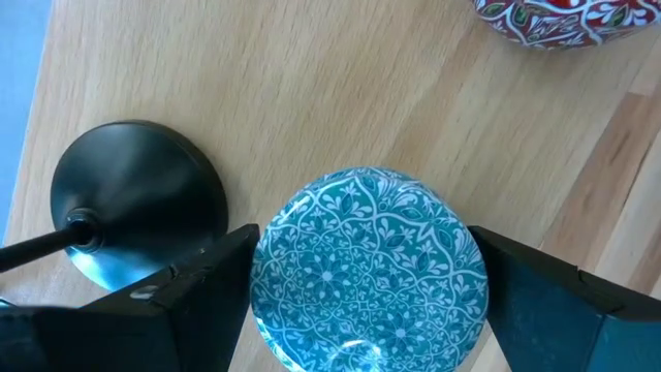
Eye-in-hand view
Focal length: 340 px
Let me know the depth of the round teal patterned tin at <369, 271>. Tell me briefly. Somewhere near 8.3 centimeters.
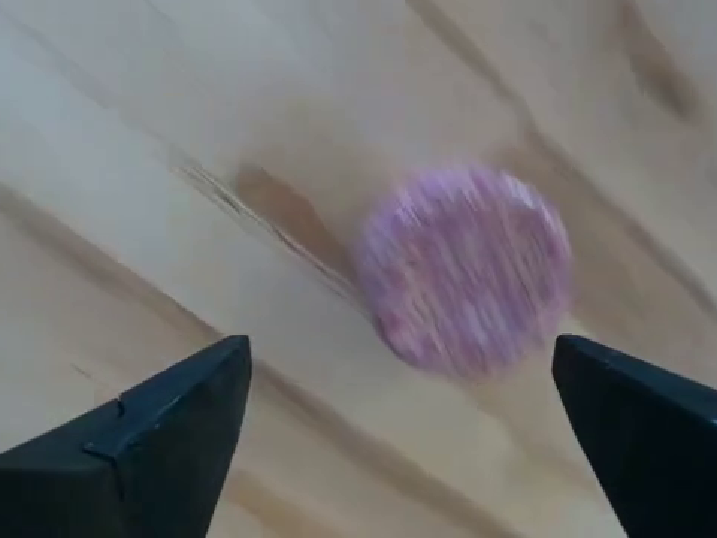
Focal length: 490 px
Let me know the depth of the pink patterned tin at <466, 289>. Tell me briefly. Somewhere near 13.6 centimeters.
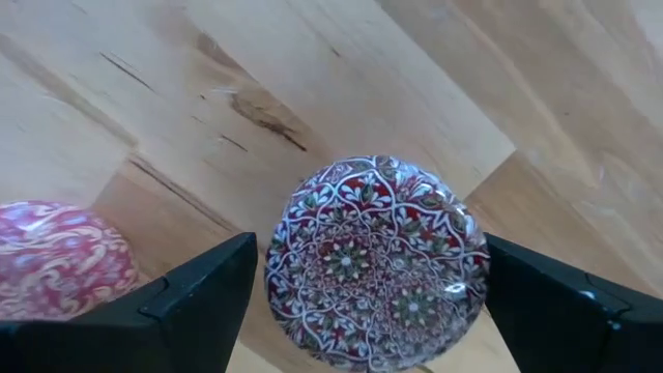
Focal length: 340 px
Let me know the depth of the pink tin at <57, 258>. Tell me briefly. Somewhere near 9.6 centimeters.
